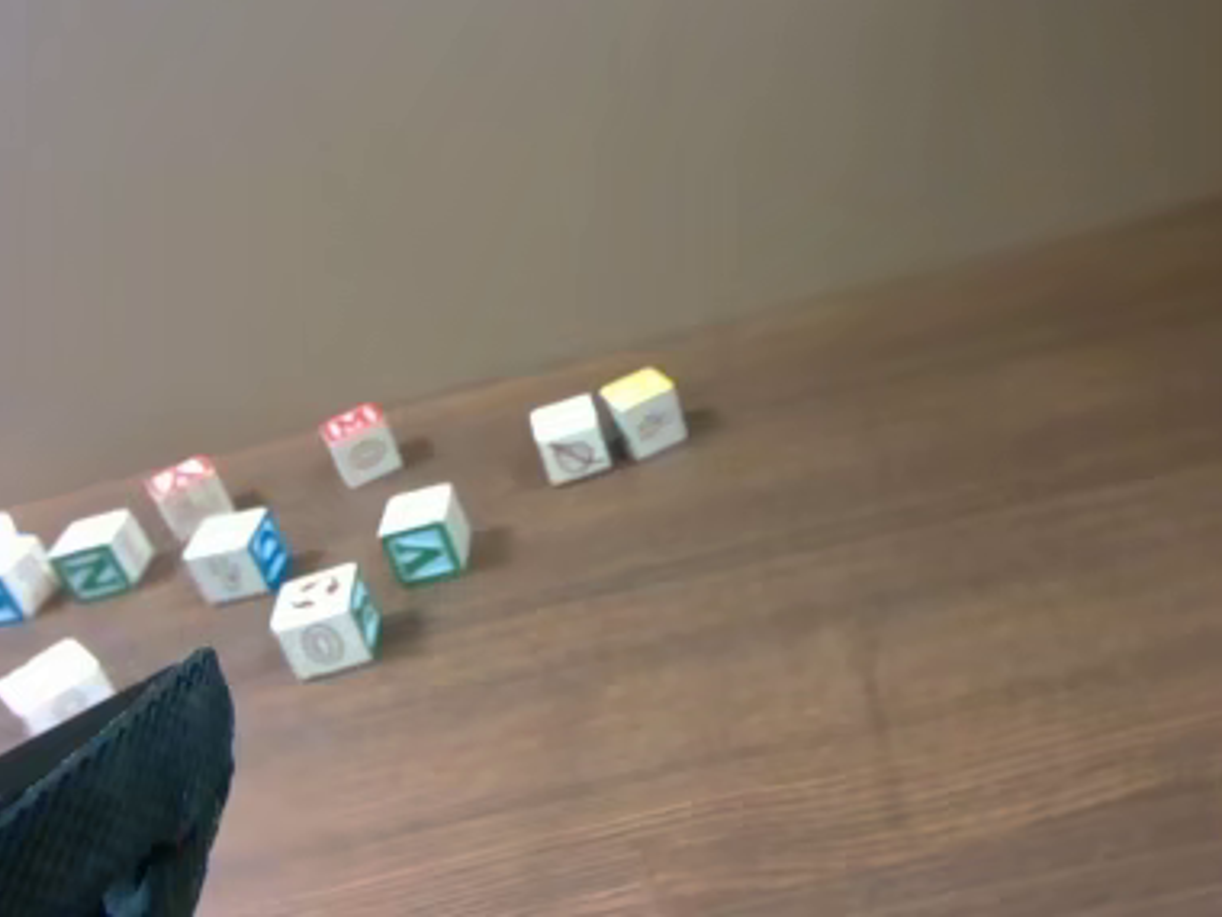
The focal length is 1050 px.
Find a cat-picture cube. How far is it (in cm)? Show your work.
Pixel: (567, 419)
Opposite edges: (558, 402), (583, 478)
Size in the image = sqrt((583 - 558)^2 + (478 - 402)^2) = 80 px
Physical size ≈ 3.9 cm
Distance from the camera = focal length * physical size / size in the image = 1050 * 3.9 / 80 = 51.2 cm
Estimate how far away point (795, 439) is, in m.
0.501
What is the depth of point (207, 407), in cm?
62.2
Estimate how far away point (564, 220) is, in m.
0.604
